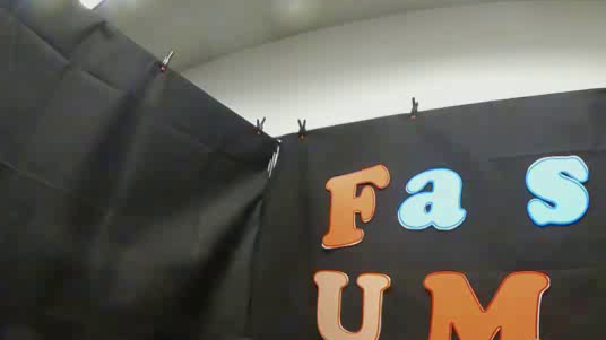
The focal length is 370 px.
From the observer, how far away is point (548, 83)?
5.604 feet

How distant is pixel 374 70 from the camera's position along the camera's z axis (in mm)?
2454

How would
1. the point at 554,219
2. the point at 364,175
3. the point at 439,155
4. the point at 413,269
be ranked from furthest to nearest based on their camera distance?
1. the point at 364,175
2. the point at 439,155
3. the point at 413,269
4. the point at 554,219

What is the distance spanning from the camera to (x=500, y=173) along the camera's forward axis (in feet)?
3.503

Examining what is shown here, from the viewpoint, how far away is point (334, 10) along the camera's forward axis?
9.283ft

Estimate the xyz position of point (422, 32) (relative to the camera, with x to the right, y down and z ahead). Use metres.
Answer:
(0.796, -1.184, 2.471)

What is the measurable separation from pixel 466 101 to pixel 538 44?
1.141 m

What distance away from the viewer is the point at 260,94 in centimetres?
300.8

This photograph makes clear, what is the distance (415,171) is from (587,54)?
5.096 ft

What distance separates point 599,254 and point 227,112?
1.615 meters

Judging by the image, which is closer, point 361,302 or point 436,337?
point 436,337

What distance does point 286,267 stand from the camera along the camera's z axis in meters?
1.416

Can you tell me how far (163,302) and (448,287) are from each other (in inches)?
37.87

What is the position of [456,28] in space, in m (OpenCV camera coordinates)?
(1.003, -1.189, 2.321)

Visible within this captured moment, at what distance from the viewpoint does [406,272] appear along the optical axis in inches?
42.84

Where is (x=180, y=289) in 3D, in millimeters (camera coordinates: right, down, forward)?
(-476, 465, 1239)

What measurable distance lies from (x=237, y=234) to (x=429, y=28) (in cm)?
210.1

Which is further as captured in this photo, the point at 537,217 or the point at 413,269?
the point at 413,269

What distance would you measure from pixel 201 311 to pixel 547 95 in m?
1.588

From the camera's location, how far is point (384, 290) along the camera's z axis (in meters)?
1.103

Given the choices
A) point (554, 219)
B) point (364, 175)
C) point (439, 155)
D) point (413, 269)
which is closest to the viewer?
point (554, 219)

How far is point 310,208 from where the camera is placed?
5.007 feet

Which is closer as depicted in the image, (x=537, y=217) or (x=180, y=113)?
(x=537, y=217)
